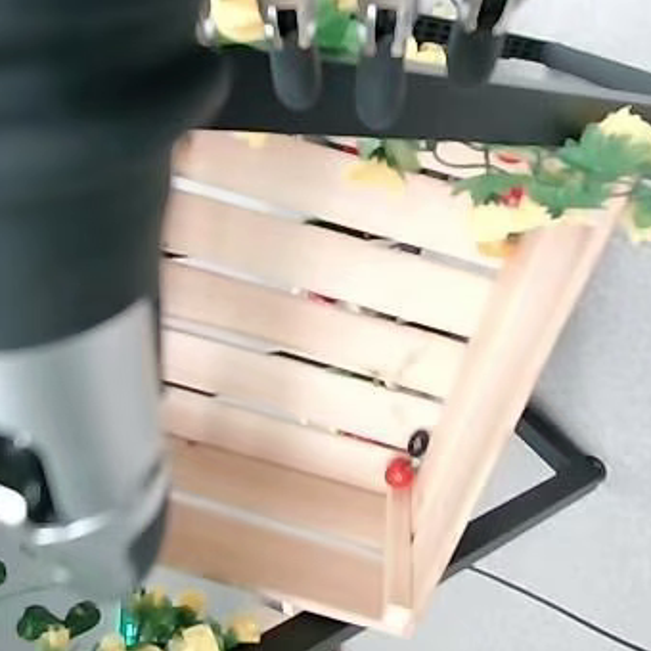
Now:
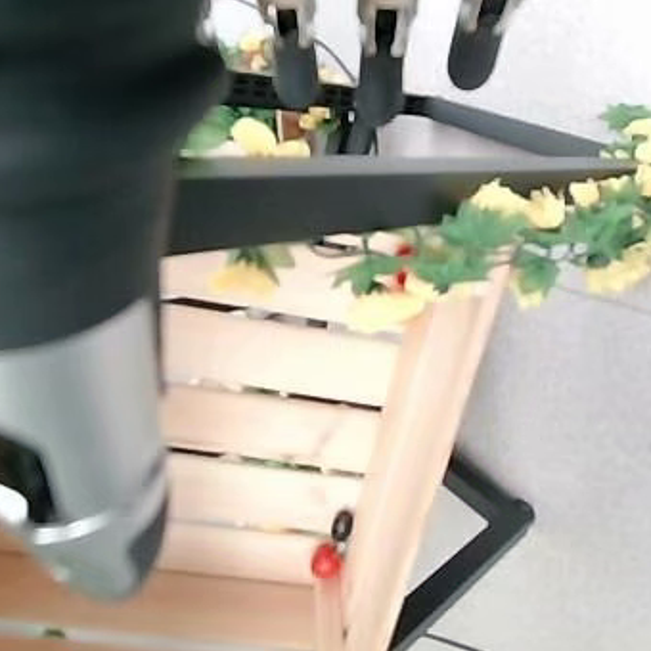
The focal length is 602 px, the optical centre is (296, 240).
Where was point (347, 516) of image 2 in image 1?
[424, 435]
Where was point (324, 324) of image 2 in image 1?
[418, 251]
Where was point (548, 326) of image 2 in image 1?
[647, 288]
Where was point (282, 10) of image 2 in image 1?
on the gripper
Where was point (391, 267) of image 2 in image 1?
[509, 184]
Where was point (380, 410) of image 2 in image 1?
[467, 341]
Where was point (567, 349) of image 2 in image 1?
out of view
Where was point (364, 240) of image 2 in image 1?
[486, 154]
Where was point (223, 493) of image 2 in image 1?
[310, 397]
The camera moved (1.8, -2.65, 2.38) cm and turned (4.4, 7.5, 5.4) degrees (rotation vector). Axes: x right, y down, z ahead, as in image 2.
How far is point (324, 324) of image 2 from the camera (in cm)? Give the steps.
Same point in image 1: (418, 251)
Lens distortion: small
Without the rotation = (418, 251) rotated by (-4.4, -7.5, -5.4) degrees = (341, 289)
Parallax in y = 289 - 324 = -35 px
Pixels from centre = 289 - 240 = 49 px
Depth = (focal length * move down - pixels from centre * move ahead) / parallax = (602 * (-2.65) - 49 * 2.38) / (-35) = (-1595.3 - 116.62) / (-35) = -1711.92 / (-35) = 48.9 cm
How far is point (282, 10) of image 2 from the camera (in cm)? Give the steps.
Same point in image 1: it moves with the camera, so can't triangulate
Estimated depth: about 16.3 cm
